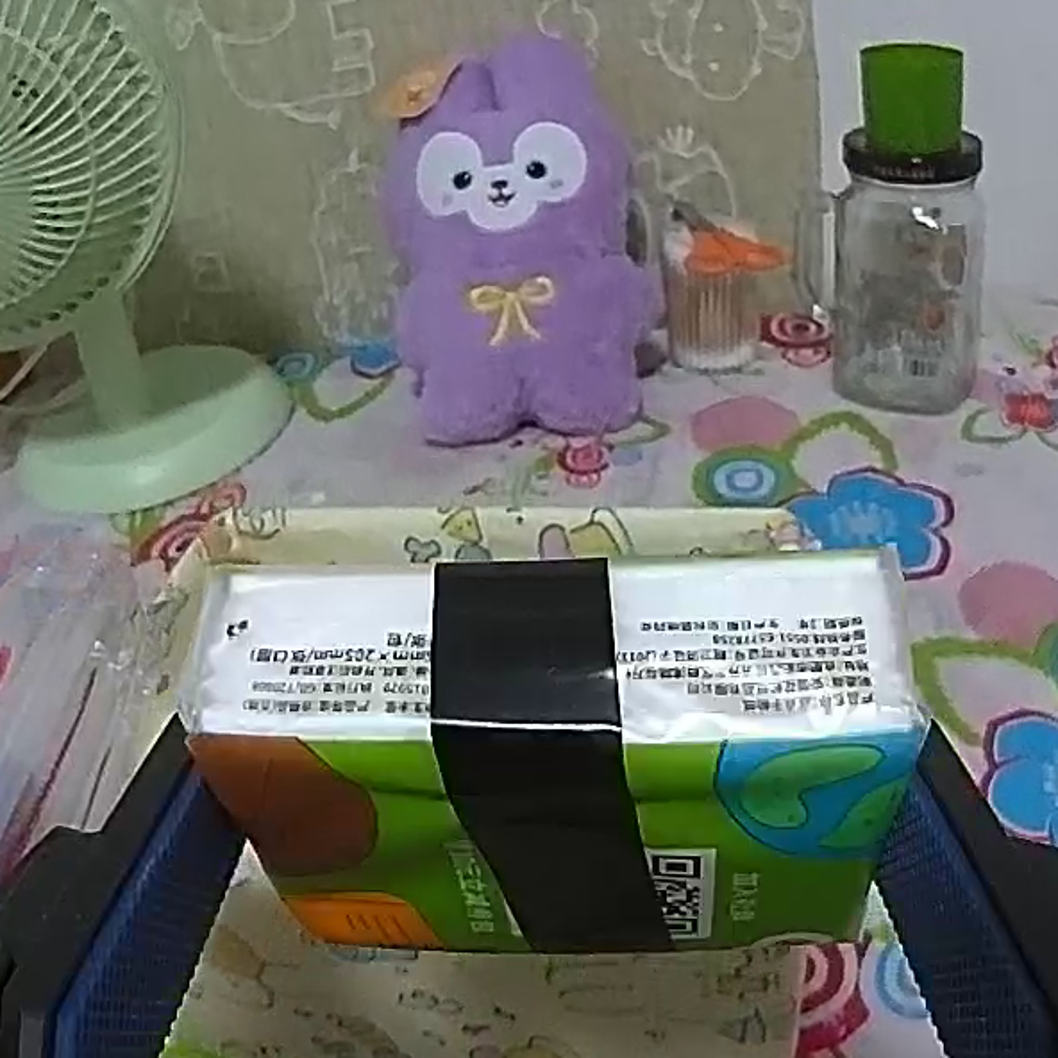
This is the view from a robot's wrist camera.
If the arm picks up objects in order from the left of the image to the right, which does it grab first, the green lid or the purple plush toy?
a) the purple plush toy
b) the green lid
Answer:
a)
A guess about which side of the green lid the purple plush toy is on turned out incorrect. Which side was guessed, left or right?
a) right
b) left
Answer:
a)
